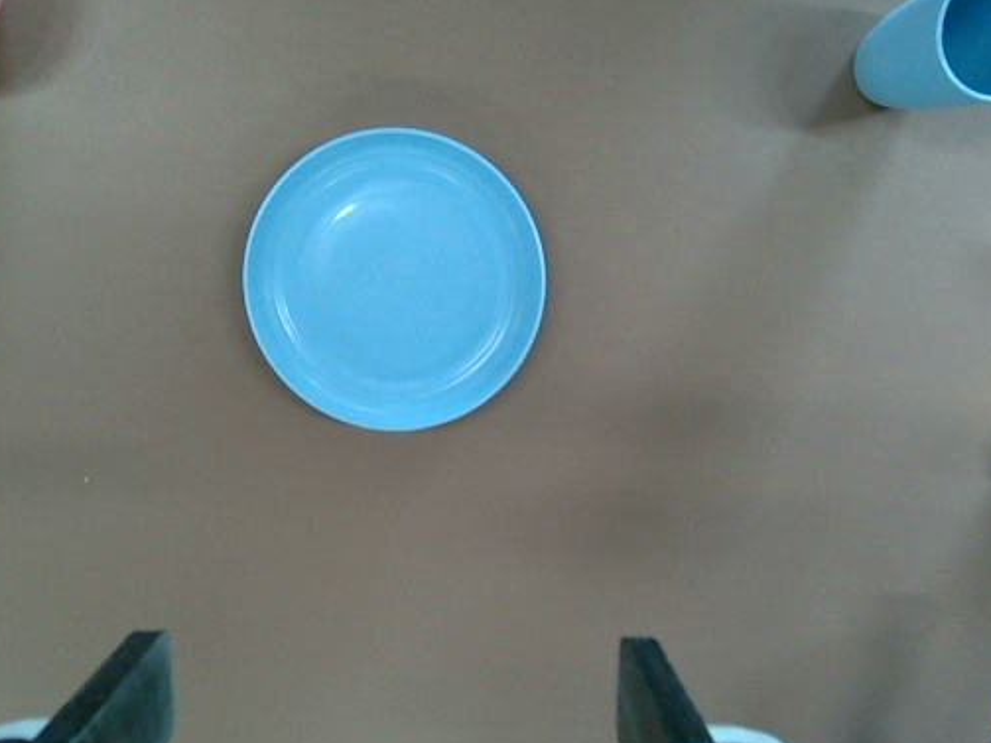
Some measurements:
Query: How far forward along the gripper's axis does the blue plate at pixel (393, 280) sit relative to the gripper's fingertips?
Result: 14.6 in.
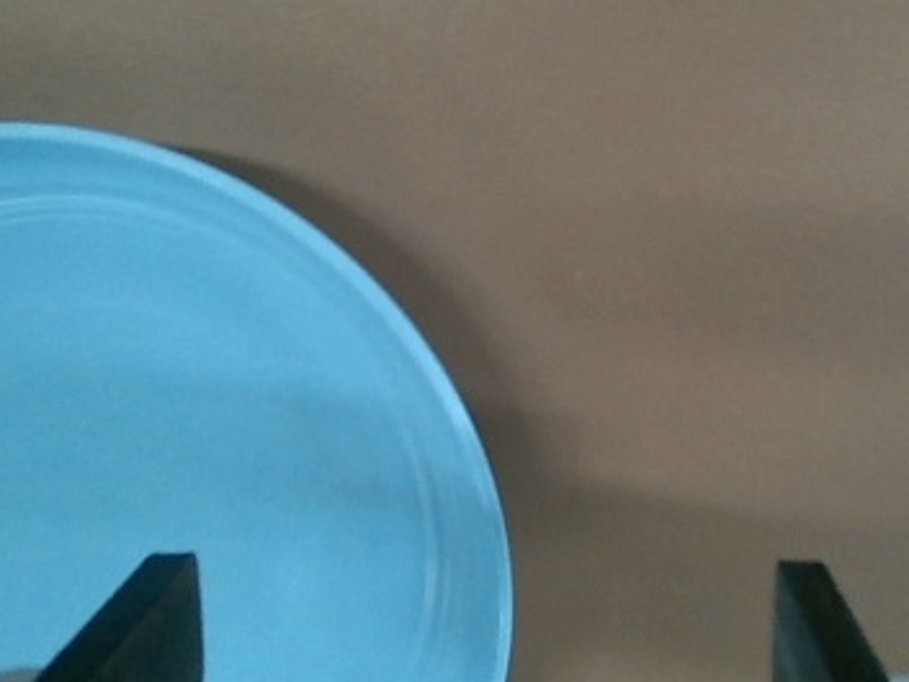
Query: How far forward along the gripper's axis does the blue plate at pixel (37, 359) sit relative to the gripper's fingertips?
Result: 2.5 in.
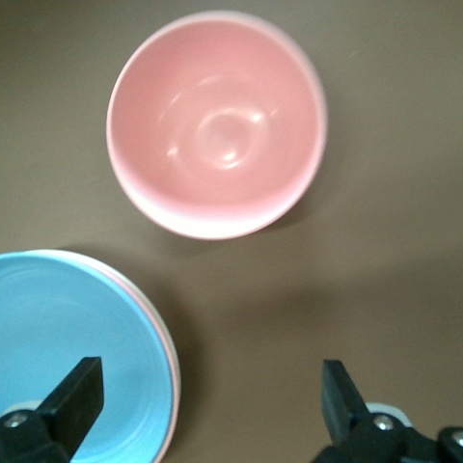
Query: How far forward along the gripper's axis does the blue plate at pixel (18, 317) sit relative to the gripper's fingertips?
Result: 5.1 in.
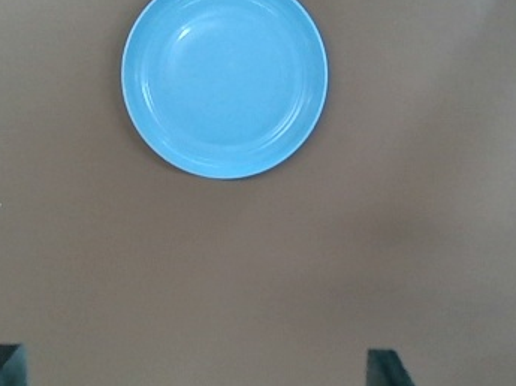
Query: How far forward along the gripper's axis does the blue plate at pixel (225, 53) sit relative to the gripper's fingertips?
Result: 16.7 in.
